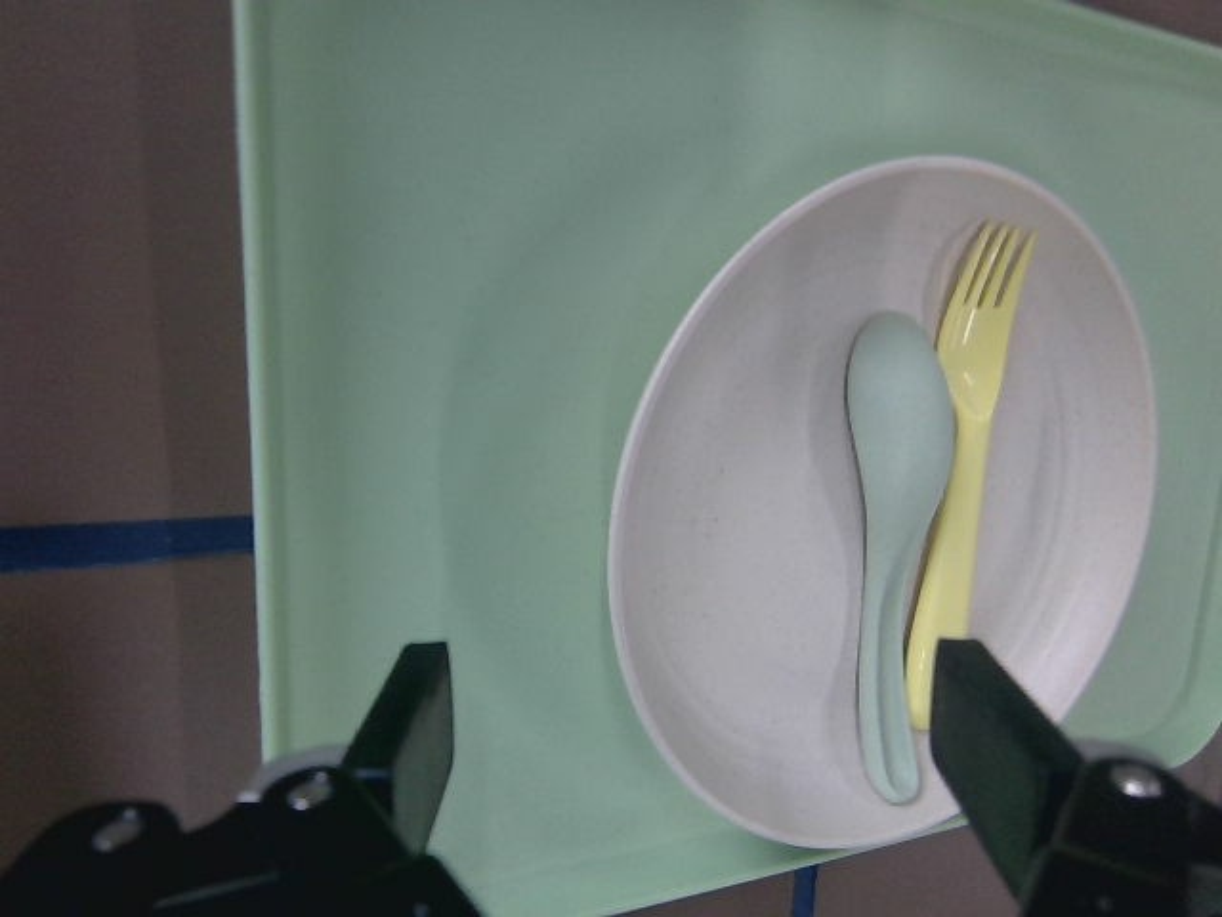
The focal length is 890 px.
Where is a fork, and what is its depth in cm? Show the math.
Pixel: (974, 335)
Edges: (912, 719), (997, 224)
Size in pixels = sqrt((997 - 912)**2 + (719 - 224)**2) = 502 px
Physical size ~ 15.3 cm
Depth = focal length * physical size / size in pixels = 890 * 15.3 / 502 = 27.1 cm
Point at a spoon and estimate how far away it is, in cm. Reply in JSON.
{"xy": [902, 419], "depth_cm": 25.0}
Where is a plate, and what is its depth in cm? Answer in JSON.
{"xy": [736, 507], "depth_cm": 25.0}
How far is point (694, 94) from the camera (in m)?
0.225
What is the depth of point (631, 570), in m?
0.234
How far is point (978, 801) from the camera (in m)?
0.127
